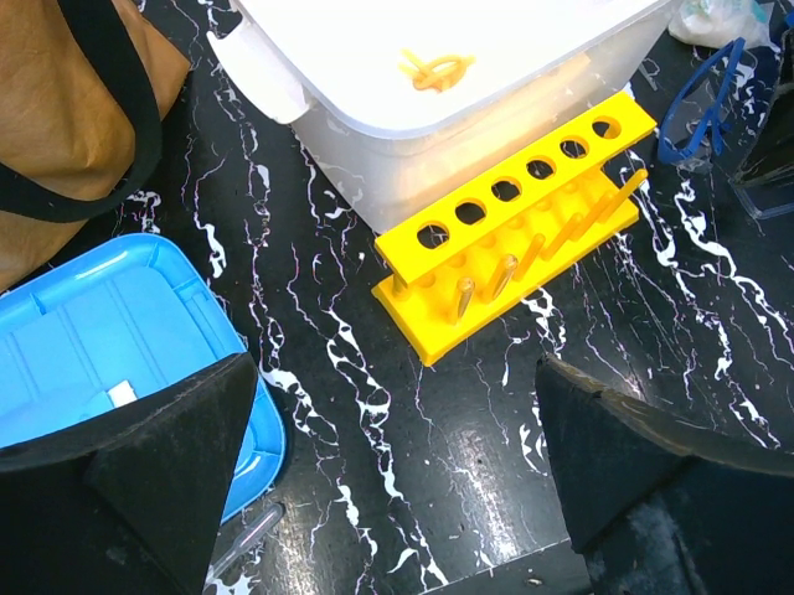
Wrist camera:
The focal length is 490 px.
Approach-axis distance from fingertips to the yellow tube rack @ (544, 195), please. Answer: 7.6 inches forward.
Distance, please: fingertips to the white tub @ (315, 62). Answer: Distance is 7.4 inches.
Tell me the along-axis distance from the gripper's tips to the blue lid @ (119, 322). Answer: It's 5.9 inches.
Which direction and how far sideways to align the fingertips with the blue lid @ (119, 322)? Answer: My estimate is 8.7 inches left.
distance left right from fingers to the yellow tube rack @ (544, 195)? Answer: Just about 4.0 inches right.
